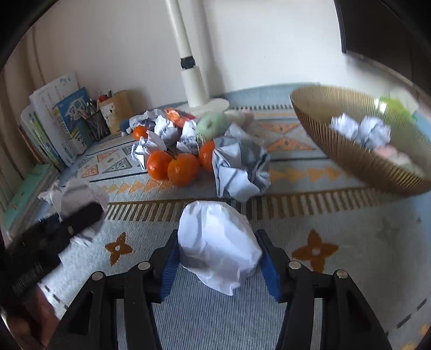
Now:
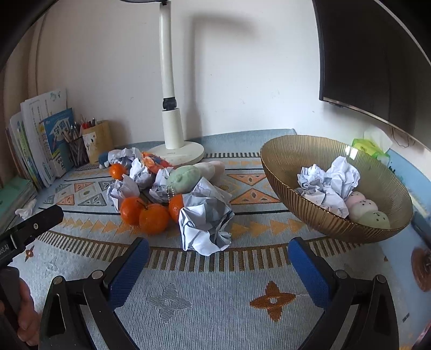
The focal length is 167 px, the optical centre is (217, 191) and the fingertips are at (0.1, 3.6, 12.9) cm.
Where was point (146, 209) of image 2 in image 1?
[175, 159]
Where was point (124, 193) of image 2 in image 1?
[150, 148]
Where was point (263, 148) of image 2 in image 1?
[292, 95]
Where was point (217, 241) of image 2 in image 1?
[255, 182]
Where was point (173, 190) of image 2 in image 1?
[203, 138]
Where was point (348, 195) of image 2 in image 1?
[381, 146]
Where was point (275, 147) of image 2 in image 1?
[304, 95]
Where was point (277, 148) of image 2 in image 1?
[306, 96]
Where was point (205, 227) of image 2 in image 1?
[242, 167]
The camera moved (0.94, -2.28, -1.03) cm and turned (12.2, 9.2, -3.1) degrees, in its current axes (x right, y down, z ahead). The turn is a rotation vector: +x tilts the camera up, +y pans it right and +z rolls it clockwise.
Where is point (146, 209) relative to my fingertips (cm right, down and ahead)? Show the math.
Match in image 1: (175, 159)
Lens distortion: too large to triangulate
Depth: about 18.9 cm
Right of the camera: about -8.6 cm
Down from the camera: about 2.2 cm
From the fingertips = (right, down, depth) - fingertips = (-8.6, 2.2, 18.9) - (0.1, 3.6, 12.9) = (-8.7, -1.4, 6.0) cm
Between the fingers? no
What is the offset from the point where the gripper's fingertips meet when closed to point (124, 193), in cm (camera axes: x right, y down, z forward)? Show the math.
Match in image 1: (150, 148)
Lens distortion: too large to triangulate
Depth: about 21.1 cm
Right of the camera: about -13.2 cm
Down from the camera: about 0.3 cm
From the fingertips = (right, down, depth) - fingertips = (-13.2, 0.3, 21.1) - (0.1, 3.6, 12.9) = (-13.3, -3.3, 8.2) cm
Between the fingers? no
